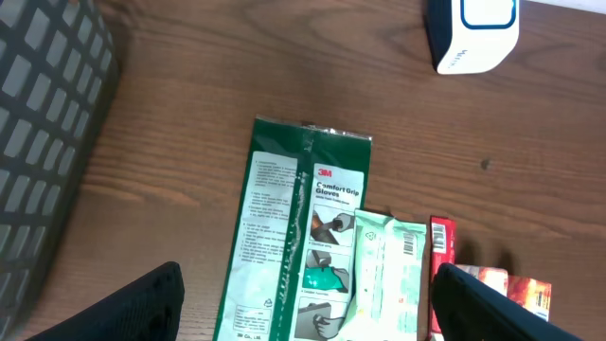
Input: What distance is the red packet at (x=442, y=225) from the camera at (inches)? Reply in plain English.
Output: In this image, the depth of the red packet at (x=442, y=225) is roughly 14 inches.
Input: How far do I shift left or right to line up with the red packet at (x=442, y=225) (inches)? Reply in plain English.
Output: The off-center distance of the red packet at (x=442, y=225) from the gripper centerline is 6 inches to the right.
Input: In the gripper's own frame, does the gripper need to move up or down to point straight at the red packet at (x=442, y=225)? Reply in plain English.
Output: In the gripper's own frame, pointing straight at the red packet at (x=442, y=225) requires the gripper to move down.
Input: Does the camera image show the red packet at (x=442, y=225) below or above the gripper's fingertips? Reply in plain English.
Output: In the camera image, the red packet at (x=442, y=225) is above the gripper's fingertips.
